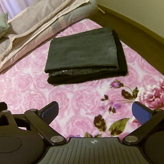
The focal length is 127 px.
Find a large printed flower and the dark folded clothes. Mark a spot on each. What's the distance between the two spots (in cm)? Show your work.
Large printed flower: at (160, 95), depth ~ 46.5 cm
Dark folded clothes: at (84, 55), depth ~ 63.8 cm
Difference across the image ~ 37.2 cm
Depth difference = 63.8 - 46.5 = 17.3 cm
Distance = sqrt(difference across the image**2 + depth difference**2) = sqrt(37.2**2 + 17.3**2) = 41.0 cm
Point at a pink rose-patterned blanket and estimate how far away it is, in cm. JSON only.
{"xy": [77, 98], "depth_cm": 52.9}
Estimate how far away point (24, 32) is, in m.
0.73
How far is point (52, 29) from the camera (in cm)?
80.4
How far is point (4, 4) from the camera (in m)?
1.36
